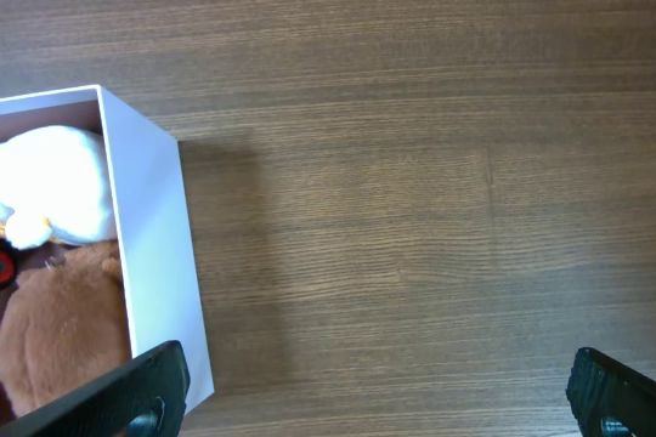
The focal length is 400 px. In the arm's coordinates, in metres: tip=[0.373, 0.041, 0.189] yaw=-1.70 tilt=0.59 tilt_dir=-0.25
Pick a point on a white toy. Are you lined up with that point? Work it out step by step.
White toy: at (55, 183)
Where the gripper would land: (364, 305)
Error right in the picture ≈ -0.178 m
Error up in the picture ≈ 0.071 m
Picture right, in the arm's axes = (cos(yaw), sin(yaw)) = (cos(-1.70), sin(-1.70)) = (-0.129, -0.992)
Picture up, in the arm's axes = (-sin(yaw), cos(yaw)) = (0.992, -0.129)
Move = error right × picture right + error up × picture up = -0.178 × (-0.129, -0.992) + 0.071 × (0.992, -0.129) = (0.093, 0.167) m
Target = tip + move = (0.373, 0.041) + (0.093, 0.167) = (0.466, 0.208) m
Distance to move = √(0.093² + 0.167²) = 0.191 m
Lined up (within 0.02 m)? 0.191 ≥ 0.02, so no
